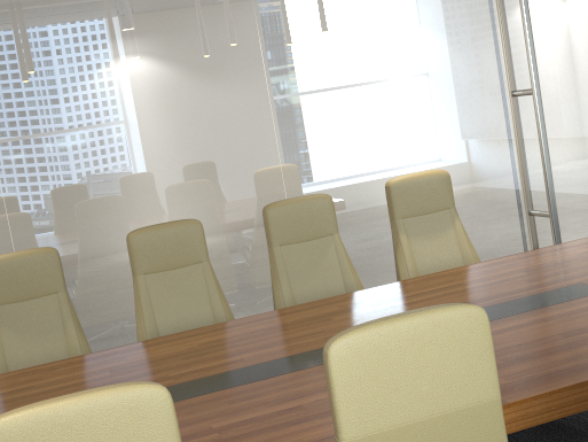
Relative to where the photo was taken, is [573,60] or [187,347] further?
[573,60]

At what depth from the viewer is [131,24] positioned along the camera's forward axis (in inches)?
291

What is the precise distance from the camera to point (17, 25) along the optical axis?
7178mm

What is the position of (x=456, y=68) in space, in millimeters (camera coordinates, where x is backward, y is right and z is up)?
(-8146, 1318, 1236)

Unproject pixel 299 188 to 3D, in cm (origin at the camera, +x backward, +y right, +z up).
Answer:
(-783, 5, 25)

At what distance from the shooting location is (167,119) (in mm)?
7513

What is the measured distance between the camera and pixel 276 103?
774 cm

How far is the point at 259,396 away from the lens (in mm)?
3846

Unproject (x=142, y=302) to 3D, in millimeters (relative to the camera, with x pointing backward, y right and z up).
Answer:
(-5711, -832, -449)

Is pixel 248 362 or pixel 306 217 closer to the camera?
pixel 248 362

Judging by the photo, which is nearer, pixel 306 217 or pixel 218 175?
pixel 306 217

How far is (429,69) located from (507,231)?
1.50 m

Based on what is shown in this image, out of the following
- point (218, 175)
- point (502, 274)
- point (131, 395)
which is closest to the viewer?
point (131, 395)

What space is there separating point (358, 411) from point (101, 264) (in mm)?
5246

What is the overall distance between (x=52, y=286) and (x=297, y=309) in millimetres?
1354

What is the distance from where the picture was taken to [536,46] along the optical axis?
27.5 ft

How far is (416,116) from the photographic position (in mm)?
8070

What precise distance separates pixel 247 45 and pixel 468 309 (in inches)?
213

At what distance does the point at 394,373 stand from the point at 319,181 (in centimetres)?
547

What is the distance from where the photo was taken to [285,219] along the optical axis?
5957mm

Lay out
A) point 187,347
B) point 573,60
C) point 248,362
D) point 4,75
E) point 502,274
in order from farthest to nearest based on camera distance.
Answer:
point 573,60 > point 4,75 > point 502,274 > point 187,347 > point 248,362

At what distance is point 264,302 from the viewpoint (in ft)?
25.6

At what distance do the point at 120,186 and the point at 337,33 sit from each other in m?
2.02
